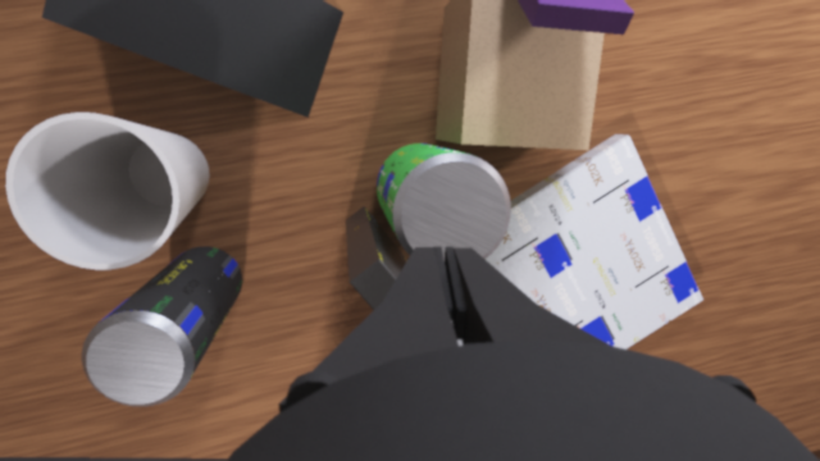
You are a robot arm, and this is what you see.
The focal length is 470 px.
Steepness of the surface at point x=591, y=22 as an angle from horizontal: 35°
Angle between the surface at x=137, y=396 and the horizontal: 0°
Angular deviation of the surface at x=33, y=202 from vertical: 7°
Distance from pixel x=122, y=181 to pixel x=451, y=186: 23 centimeters
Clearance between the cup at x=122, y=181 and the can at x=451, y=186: 11 centimeters
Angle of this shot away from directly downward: 15°
